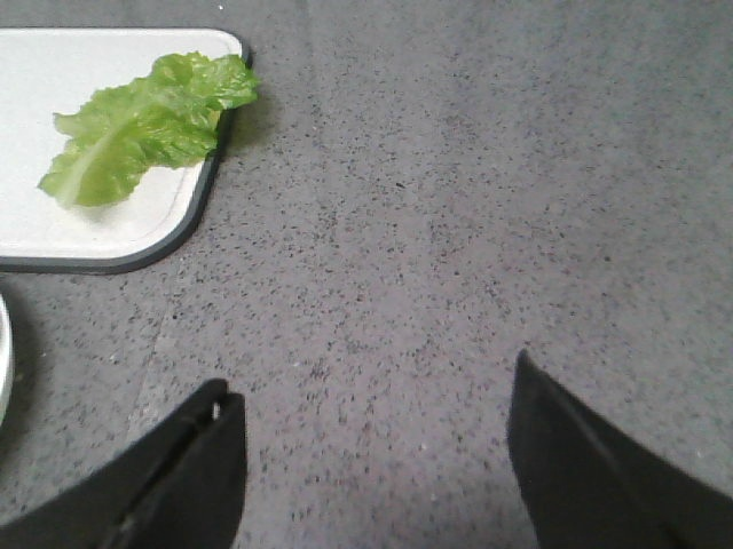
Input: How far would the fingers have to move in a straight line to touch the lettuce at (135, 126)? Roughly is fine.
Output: 31 centimeters
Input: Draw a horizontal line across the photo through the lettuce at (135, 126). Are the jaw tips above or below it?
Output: below
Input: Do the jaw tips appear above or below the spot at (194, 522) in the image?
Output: above
